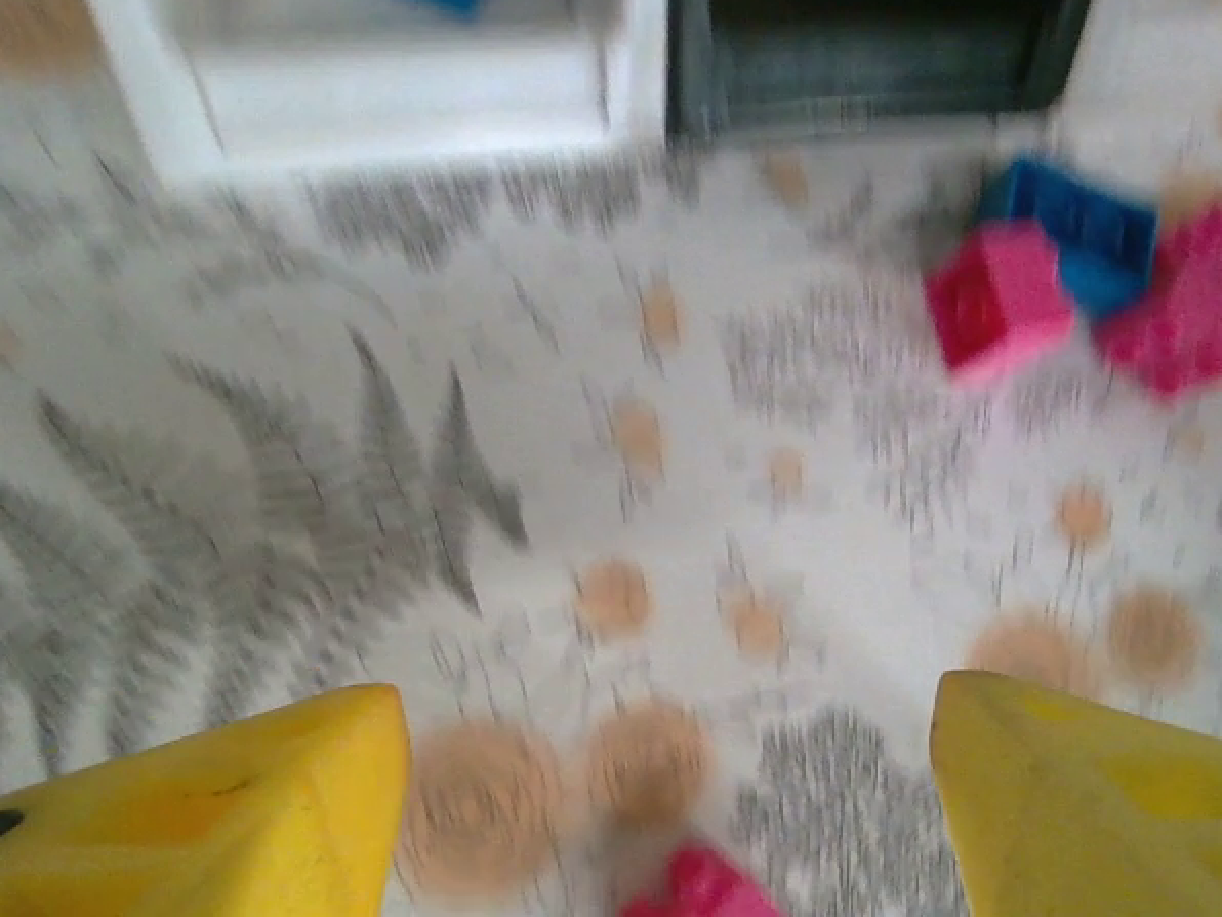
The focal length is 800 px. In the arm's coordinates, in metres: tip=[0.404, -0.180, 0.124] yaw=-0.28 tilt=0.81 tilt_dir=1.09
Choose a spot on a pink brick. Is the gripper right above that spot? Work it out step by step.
Pink brick: at (700, 885)
Going straight down, the gripper lands at: (583, 711)
Offset right in the picture ≈ 0.027 m
Offset up in the picture ≈ -0.038 m
Picture right, in the arm's axes = (cos(yaw), sin(yaw)) = (cos(-0.28), sin(-0.28)) = (0.961, -0.276)
Picture up, in the arm's axes = (-sin(yaw), cos(yaw)) = (0.276, 0.961)
Move = offset right * picture right + offset up * picture up = 0.027 * (0.961, -0.276) + (-0.038) * (0.276, 0.961) = (0.015, -0.044) m
Goal = tip + move = (0.404, -0.180) + (0.015, -0.044) = (0.419, -0.224) m
Length of the move = sqrt(0.015^2 + (-0.044)^2) = 0.046 m
Lined up (within 0.02 m)? 0.046 >= 0.02, so no
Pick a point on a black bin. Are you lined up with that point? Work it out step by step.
Black bin: at (886, 56)
Going straight down, the gripper lands at: (583, 711)
Offset right in the picture ≈ 0.073 m
Offset up in the picture ≈ 0.165 m
Picture right, in the arm's axes = (cos(yaw), sin(yaw)) = (cos(-0.28), sin(-0.28)) = (0.961, -0.276)
Picture up, in the arm's axes = (-sin(yaw), cos(yaw)) = (0.276, 0.961)
Move = offset right * picture right + offset up * picture up = 0.073 * (0.961, -0.276) + 0.165 * (0.276, 0.961) = (0.116, 0.138) m
Goal = tip + move = (0.404, -0.180) + (0.116, 0.138) = (0.520, -0.042) m
Length of the move = sqrt(0.116^2 + 0.138^2) = 0.180 m
Lined up (within 0.02 m)? 0.180 >= 0.02, so no
